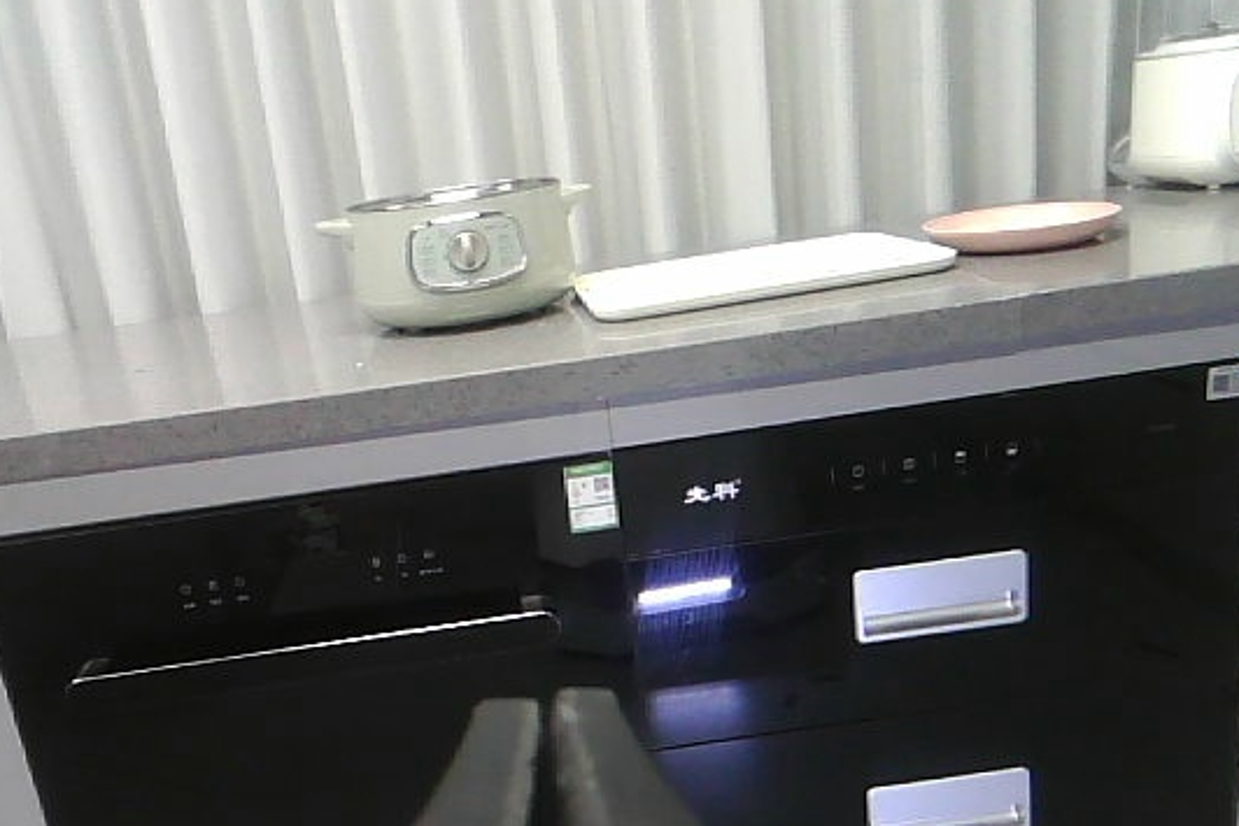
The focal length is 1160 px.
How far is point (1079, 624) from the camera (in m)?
1.112
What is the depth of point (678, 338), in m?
1.023
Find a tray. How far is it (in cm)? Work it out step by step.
Location: (762, 271)
Edges: (578, 302), (941, 245)
Size in the image = √((941 − 578)² + (302 − 245)²) = 367 px
True size ≈ 38.5 cm
Depth = focal length × true size ÷ size in the image = 1160 × 38.5 ÷ 367 = 121.7 cm
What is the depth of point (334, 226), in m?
1.228
